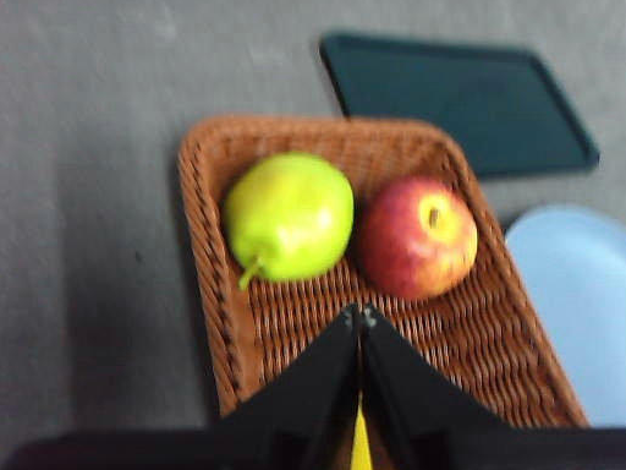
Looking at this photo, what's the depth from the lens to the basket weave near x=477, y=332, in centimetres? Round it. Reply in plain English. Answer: The distance between the lens and the basket weave near x=477, y=332 is 36 centimetres.
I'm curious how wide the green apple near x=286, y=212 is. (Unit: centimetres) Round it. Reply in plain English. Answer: The green apple near x=286, y=212 is approximately 7 centimetres in width.
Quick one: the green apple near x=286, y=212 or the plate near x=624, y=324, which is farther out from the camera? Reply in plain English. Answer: Of the plate near x=624, y=324 and the green apple near x=286, y=212, the one sitting further away is the plate.
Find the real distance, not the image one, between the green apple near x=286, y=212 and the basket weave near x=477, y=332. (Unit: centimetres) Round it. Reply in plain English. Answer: As the crow flies, the green apple near x=286, y=212 to the basket weave near x=477, y=332 is 15 centimetres.
